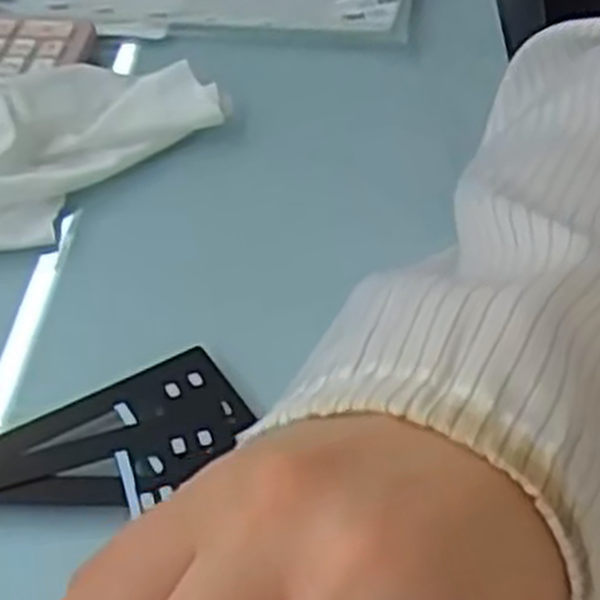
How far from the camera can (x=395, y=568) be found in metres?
0.163

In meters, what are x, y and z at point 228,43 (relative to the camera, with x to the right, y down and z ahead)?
(-0.037, -0.134, 0.500)

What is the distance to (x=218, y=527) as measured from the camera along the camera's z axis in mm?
180

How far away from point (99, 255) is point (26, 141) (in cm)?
6.8

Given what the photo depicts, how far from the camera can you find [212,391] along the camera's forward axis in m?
0.326

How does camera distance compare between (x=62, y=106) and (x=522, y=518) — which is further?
(x=62, y=106)

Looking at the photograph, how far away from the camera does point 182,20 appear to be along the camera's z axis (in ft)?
1.697

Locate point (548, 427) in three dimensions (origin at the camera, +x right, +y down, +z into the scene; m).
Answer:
(0.050, 0.026, 0.194)

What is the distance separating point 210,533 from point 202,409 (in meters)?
0.142

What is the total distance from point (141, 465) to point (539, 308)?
14.7cm

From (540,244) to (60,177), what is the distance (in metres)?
0.239

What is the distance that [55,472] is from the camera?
302 mm

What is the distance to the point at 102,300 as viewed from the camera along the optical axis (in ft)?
1.555

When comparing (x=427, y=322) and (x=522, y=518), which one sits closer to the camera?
(x=522, y=518)

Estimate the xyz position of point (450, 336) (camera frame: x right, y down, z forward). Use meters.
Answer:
(0.033, 0.008, 0.207)

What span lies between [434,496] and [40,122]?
0.300 metres

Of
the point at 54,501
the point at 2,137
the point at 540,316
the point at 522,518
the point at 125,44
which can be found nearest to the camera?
the point at 522,518

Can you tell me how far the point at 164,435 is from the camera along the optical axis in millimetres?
309

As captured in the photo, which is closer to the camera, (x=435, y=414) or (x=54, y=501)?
(x=435, y=414)

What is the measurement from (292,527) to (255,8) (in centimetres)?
40.8

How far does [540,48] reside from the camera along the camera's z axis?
35.8 centimetres

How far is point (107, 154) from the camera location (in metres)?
0.421

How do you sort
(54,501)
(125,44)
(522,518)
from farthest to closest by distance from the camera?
(125,44)
(54,501)
(522,518)
